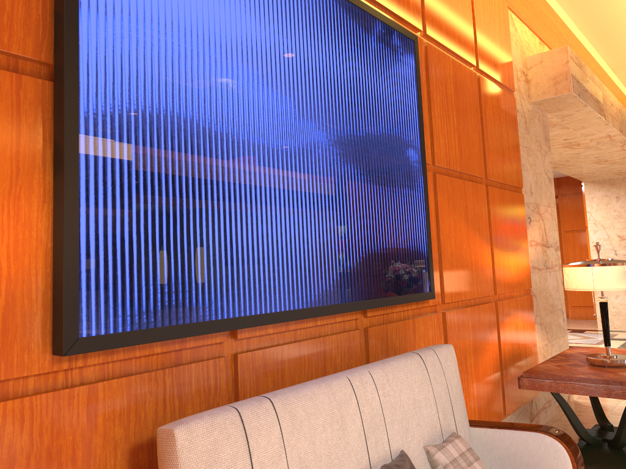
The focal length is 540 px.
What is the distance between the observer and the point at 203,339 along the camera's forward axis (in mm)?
1734

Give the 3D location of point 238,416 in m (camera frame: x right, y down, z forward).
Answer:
(-0.21, 0.57, 1.51)

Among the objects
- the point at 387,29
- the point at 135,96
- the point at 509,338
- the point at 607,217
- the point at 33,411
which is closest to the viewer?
the point at 33,411

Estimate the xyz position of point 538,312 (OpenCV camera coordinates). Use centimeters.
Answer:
(186, 83, 448)

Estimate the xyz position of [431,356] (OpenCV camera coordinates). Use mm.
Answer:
(517, 630, 2368)

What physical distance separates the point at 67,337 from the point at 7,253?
9.8 inches

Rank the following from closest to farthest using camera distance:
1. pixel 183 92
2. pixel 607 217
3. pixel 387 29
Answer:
pixel 183 92
pixel 387 29
pixel 607 217

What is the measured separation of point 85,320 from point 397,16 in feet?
7.77

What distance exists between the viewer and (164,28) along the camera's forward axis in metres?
1.67

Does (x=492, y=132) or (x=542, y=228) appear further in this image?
(x=542, y=228)

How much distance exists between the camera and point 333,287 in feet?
7.23

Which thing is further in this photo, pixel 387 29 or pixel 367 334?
pixel 387 29

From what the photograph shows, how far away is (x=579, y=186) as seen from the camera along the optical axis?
11516 mm

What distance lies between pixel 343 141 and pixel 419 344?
1.17 m

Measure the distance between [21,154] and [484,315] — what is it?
2937 mm

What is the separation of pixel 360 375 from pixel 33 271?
116 centimetres

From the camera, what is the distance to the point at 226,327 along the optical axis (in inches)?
68.3

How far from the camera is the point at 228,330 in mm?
1741

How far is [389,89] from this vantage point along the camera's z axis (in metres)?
2.73

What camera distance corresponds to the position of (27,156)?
1.36 m

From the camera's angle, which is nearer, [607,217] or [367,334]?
[367,334]

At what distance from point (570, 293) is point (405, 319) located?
401 inches

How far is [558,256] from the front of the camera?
5106mm
